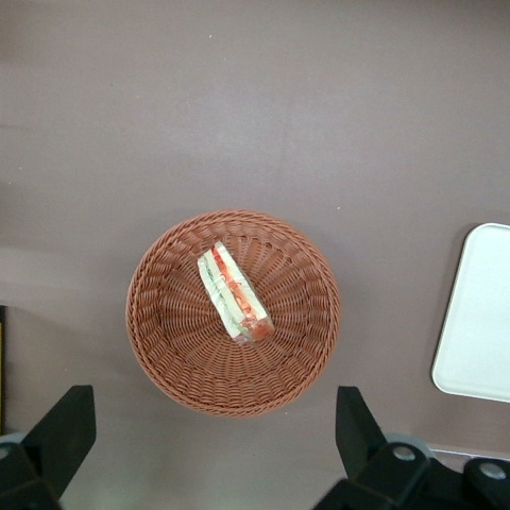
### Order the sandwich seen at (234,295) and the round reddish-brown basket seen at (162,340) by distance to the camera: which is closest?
Pretty sure it's the sandwich.

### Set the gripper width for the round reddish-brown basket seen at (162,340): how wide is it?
It measures about 0.290 meters.

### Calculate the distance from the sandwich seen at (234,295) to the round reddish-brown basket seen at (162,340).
Roughly 0.158 meters.

